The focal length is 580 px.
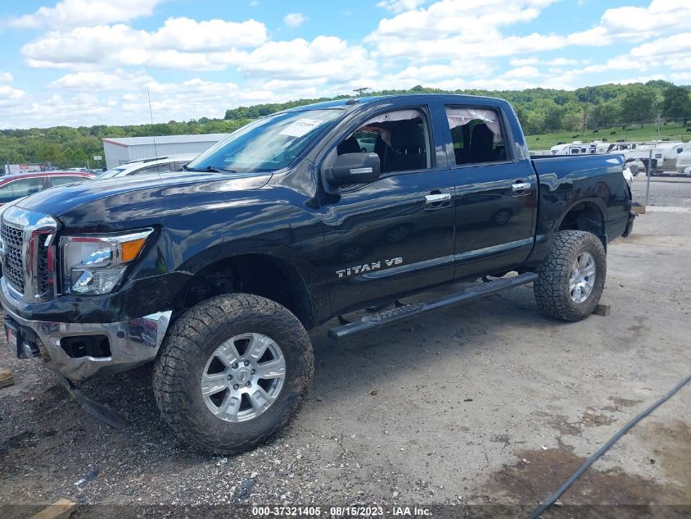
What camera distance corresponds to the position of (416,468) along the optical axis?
10.5 feet

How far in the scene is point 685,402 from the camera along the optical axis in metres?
3.91

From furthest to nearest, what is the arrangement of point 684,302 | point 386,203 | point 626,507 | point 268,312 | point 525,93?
point 525,93 → point 684,302 → point 386,203 → point 268,312 → point 626,507

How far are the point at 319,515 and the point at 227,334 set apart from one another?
1059 mm

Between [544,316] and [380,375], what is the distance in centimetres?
226

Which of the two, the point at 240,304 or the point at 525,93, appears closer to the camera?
the point at 240,304

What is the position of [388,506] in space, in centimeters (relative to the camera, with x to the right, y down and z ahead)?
(21, 122, 286)

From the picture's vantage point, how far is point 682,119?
60036 mm

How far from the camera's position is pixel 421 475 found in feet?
10.2

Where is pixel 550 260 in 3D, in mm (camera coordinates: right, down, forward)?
(1905, 7, 5362)

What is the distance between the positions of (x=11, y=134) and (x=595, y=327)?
200ft

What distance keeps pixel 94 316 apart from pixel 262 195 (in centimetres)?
115

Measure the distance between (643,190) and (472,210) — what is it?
1902cm

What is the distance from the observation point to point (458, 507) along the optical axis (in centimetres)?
286

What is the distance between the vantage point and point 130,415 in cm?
387

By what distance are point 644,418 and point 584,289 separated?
82.2 inches

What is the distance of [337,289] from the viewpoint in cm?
379

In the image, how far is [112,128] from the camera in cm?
992

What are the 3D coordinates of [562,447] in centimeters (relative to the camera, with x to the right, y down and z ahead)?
(127, 110, 338)

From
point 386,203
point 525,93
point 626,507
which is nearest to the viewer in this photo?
point 626,507

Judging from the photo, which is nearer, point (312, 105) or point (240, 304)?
point (240, 304)

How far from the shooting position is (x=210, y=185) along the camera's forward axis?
10.9 ft
